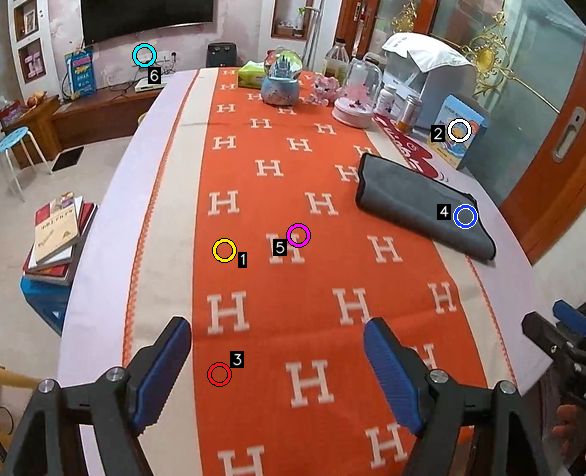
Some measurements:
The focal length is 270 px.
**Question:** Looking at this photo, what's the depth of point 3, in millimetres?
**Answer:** 237 millimeters

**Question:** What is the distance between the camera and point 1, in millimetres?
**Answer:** 335 millimeters

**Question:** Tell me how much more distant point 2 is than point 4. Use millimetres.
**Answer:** 101 millimeters

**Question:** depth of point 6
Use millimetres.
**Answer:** 1559 millimeters

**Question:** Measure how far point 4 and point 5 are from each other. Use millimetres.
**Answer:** 366 millimeters

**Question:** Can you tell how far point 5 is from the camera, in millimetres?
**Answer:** 371 millimeters

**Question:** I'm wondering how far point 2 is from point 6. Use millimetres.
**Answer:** 2290 millimeters

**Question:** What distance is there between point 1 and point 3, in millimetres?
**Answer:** 158 millimeters

